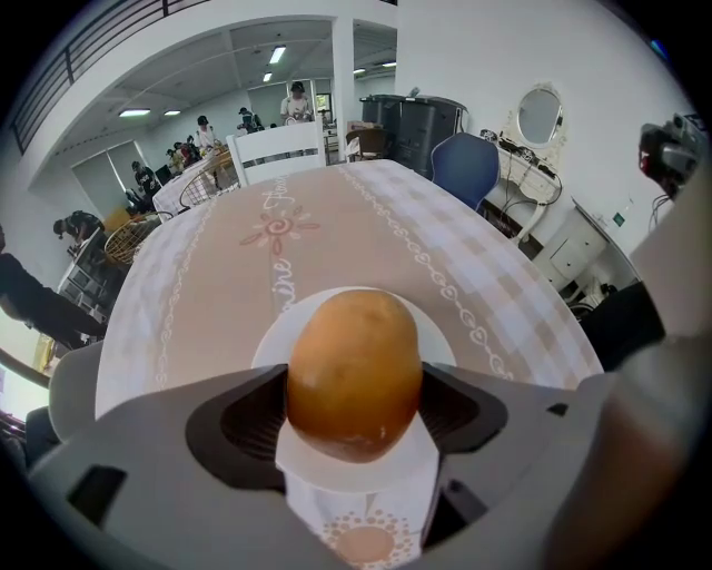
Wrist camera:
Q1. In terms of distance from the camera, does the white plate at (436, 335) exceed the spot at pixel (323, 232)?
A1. No.

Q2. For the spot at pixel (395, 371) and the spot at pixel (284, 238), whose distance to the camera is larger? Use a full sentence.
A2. As for the spot at pixel (395, 371) and the spot at pixel (284, 238), the farther away is the spot at pixel (284, 238).

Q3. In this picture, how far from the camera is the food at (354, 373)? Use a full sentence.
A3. Relative to the camera, the food at (354, 373) sits at a depth of 2.3 inches.

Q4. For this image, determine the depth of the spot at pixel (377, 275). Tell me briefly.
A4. The spot at pixel (377, 275) sits 6.7 inches from the camera.

